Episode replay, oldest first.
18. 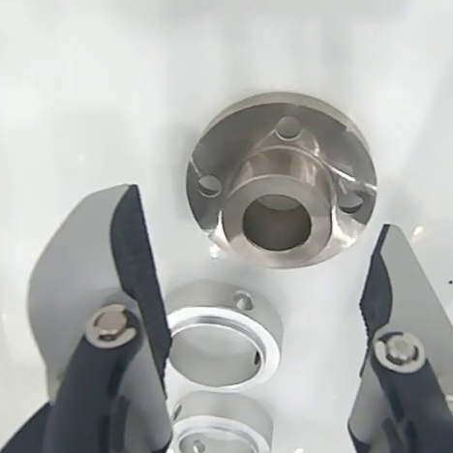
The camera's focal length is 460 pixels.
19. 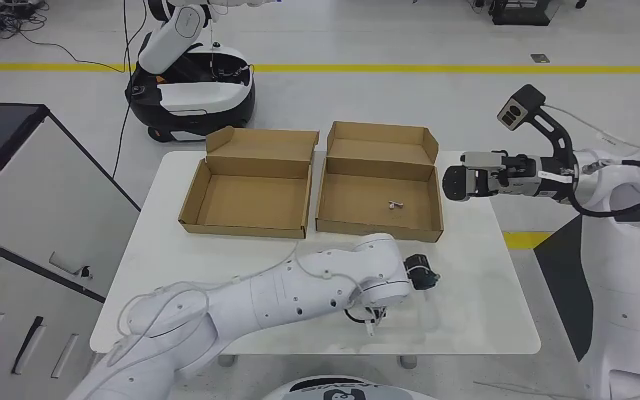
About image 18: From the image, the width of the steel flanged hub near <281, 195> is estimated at 5.1 cm.
